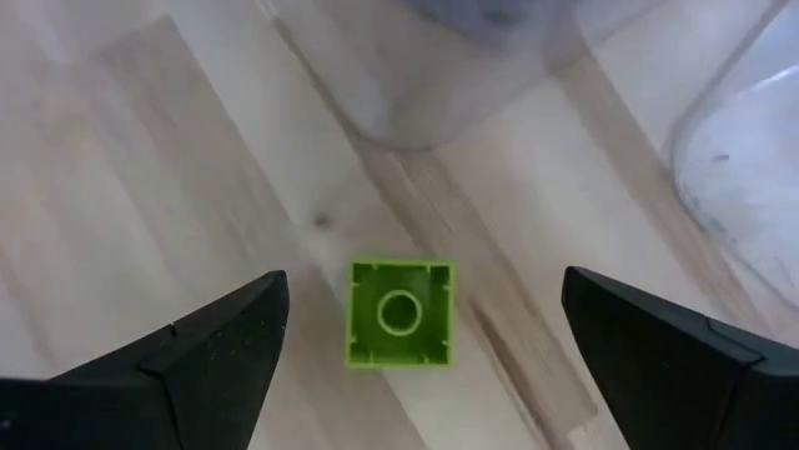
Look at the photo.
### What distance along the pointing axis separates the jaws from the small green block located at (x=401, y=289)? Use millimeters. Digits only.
12

